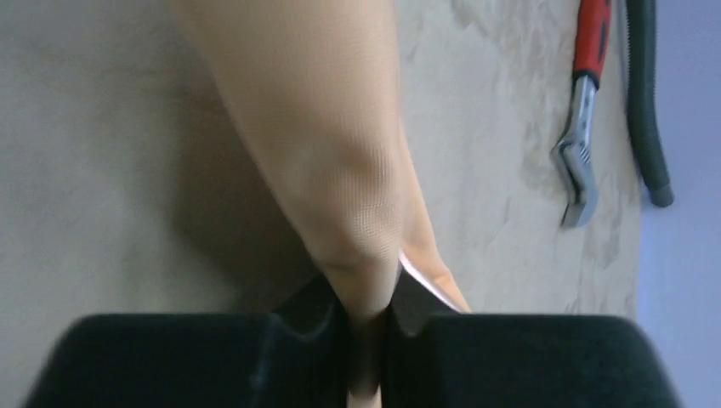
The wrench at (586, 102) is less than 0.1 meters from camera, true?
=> No
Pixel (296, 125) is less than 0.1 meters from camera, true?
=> Yes
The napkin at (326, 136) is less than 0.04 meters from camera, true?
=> No
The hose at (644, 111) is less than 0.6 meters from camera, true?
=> Yes
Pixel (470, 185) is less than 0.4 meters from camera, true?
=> Yes
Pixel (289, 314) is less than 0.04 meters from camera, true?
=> No
